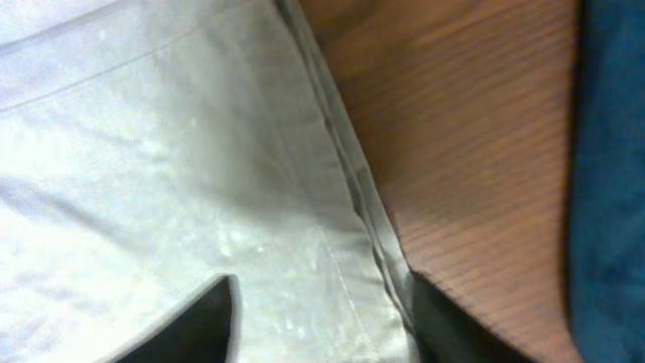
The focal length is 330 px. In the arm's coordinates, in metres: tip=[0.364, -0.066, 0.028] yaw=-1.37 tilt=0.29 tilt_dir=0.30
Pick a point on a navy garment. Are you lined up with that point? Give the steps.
Navy garment: at (608, 217)
Going straight down, the gripper lands at: (322, 254)
Offset right in the image ≈ 0.101 m
Offset up in the image ≈ 0.019 m
Image right, in the arm's axes = (cos(yaw), sin(yaw)) = (cos(-1.37), sin(-1.37)) = (0.199, -0.980)
Image up, in the arm's axes = (-sin(yaw), cos(yaw)) = (0.980, 0.199)
Move = offset right * image right + offset up * image up = 0.101 * (0.199, -0.980) + 0.019 * (0.980, 0.199) = (0.039, -0.095) m
Target = tip + move = (0.364, -0.066) + (0.039, -0.095) = (0.403, -0.161) m
Length of the move = sqrt(0.039^2 + (-0.095)^2) = 0.103 m
Lined up (within 0.02 m)? 0.103 >= 0.02, so no
